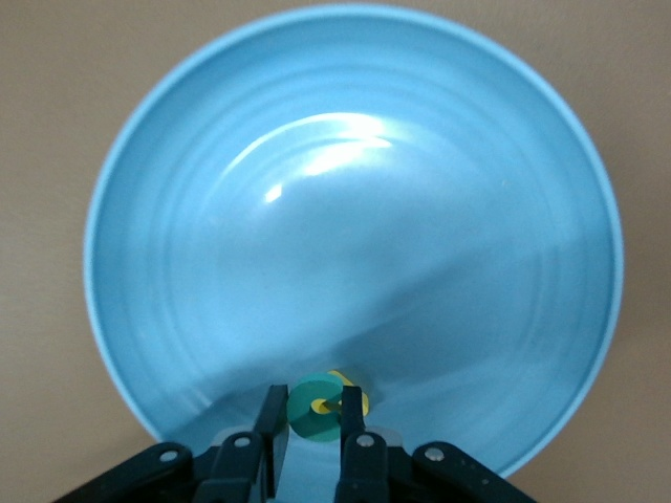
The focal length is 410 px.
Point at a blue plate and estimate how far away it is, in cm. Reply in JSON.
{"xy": [346, 210], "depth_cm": 16.4}
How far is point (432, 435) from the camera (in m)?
0.18
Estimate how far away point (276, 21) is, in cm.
13.3
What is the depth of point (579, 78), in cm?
15.5
